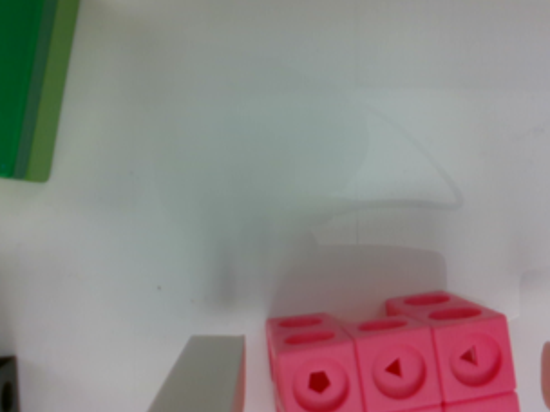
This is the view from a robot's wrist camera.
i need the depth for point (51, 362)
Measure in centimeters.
around 16.2 cm
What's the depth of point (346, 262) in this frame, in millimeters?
around 170 mm
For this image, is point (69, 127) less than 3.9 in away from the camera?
no
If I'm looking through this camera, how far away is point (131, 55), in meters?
around 0.165 m
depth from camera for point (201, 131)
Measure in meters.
around 0.166 m
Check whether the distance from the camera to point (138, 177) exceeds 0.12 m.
yes
